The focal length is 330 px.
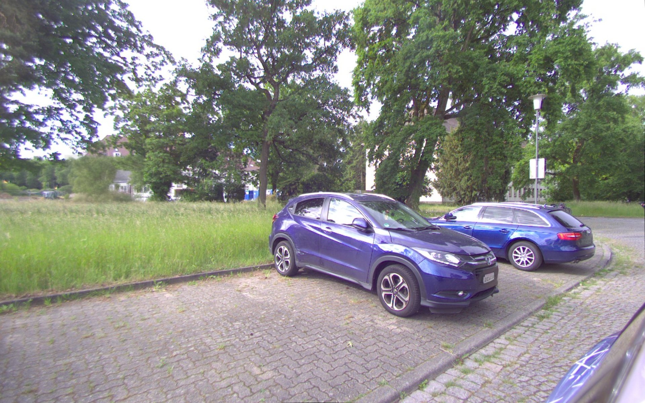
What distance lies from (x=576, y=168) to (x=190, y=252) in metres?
55.3

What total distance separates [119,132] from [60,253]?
44735 millimetres

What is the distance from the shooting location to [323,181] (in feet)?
101

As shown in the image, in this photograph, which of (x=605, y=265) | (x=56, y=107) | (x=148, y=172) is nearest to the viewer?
(x=605, y=265)

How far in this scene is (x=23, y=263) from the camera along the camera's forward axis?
5.01 metres

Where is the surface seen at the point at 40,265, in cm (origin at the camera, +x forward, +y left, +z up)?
(502, 418, -99)

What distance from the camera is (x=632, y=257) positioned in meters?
8.93

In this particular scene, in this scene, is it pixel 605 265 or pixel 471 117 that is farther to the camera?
pixel 471 117

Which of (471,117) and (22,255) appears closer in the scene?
(22,255)

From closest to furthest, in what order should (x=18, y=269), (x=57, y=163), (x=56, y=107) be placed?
(x=18, y=269)
(x=56, y=107)
(x=57, y=163)

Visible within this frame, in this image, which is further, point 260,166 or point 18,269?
point 260,166

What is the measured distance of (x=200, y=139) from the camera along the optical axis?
21.9 m

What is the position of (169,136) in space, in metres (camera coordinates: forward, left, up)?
(44.58, 19.93, 7.86)

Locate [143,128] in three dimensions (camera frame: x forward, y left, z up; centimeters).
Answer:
(4626, 2428, 922)

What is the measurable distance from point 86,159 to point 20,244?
3467 inches

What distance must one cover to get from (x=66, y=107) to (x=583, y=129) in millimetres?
56314

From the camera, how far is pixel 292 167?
103ft

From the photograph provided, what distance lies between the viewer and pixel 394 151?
24.3 m

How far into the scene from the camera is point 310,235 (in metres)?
5.78

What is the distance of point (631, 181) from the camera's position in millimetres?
55895

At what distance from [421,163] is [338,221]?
2230 cm

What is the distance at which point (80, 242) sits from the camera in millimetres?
5661

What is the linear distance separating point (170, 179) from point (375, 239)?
151ft
